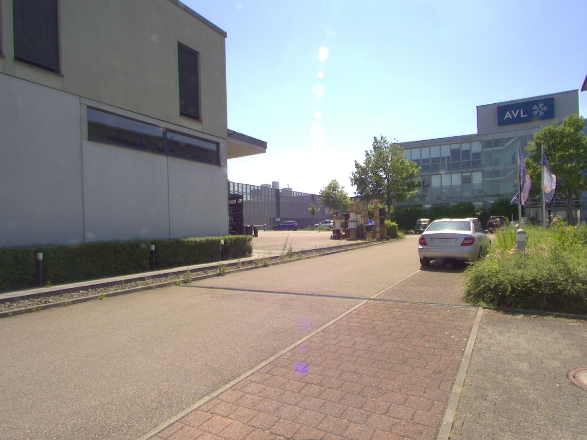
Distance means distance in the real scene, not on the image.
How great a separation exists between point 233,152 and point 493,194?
3691cm

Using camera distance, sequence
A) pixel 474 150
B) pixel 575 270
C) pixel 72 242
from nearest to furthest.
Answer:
pixel 575 270 < pixel 72 242 < pixel 474 150

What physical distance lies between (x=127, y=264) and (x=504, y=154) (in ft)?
146

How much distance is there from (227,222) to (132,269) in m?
5.43

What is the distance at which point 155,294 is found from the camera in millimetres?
8105

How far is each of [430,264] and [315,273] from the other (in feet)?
12.6

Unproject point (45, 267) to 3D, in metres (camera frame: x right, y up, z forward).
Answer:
(-5.66, -1.05, 8.45)

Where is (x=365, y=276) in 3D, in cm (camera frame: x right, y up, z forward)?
(202, -150, 987)

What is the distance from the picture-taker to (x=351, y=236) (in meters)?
27.4

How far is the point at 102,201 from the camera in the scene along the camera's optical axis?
35.5ft

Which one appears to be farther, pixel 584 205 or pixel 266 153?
pixel 584 205

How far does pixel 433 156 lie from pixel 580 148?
650 inches

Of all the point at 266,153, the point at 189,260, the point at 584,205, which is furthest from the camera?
the point at 584,205

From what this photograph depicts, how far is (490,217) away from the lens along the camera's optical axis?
39.3 m

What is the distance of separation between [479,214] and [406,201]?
10006mm

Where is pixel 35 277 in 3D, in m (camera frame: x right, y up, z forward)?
(-5.82, -1.25, 8.35)

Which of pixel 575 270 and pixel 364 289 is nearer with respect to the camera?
pixel 575 270

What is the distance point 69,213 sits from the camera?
32.9ft

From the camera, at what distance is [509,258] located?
6.44 m

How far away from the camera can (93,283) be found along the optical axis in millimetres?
8347

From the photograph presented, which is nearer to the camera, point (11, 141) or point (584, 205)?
point (11, 141)

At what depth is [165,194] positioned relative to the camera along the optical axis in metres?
12.7

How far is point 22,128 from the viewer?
9.19 metres
